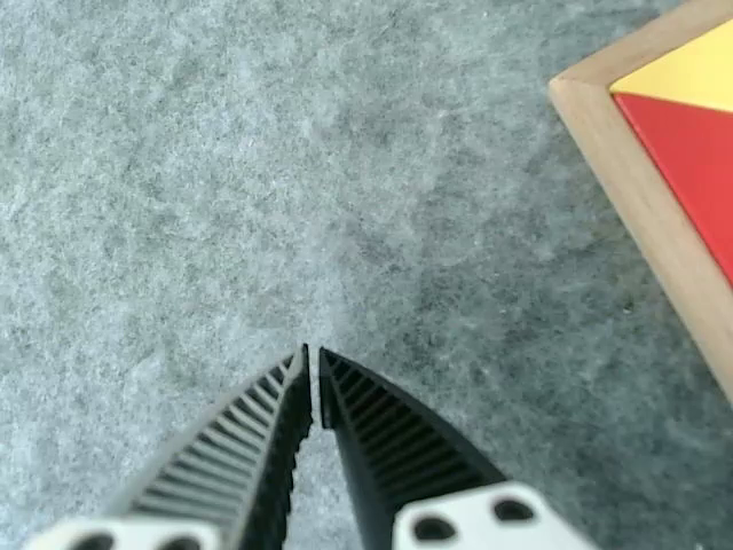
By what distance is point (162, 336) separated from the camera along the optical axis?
171 mm

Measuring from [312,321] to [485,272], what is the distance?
0.173 feet

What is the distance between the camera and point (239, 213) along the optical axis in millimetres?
166

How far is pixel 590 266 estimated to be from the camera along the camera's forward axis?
0.130 metres

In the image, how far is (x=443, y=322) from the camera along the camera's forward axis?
5.59 inches

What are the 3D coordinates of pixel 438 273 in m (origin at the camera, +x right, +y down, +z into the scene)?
(0.021, -0.002, 0.144)

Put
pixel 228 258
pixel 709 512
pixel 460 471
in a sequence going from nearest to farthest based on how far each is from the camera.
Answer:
1. pixel 460 471
2. pixel 709 512
3. pixel 228 258

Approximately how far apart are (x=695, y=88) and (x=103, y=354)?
19.1cm

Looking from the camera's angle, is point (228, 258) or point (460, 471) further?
point (228, 258)

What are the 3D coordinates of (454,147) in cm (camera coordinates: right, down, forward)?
(2.5, -3.7, 14.5)

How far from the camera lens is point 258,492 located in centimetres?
8.5

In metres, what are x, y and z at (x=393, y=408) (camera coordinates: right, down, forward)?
(0.006, 0.026, 0.104)

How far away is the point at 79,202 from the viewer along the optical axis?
188 millimetres

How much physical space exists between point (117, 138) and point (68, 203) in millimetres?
31

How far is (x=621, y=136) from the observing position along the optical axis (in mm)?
126

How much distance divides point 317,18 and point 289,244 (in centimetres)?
7.3

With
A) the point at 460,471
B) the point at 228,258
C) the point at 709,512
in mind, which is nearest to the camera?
the point at 460,471

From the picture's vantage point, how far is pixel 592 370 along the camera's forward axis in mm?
129

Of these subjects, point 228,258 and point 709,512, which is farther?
point 228,258

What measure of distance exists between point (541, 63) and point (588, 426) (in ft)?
0.312

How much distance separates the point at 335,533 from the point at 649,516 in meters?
0.081

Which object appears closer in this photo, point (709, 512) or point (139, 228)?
point (709, 512)

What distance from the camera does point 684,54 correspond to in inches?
4.84
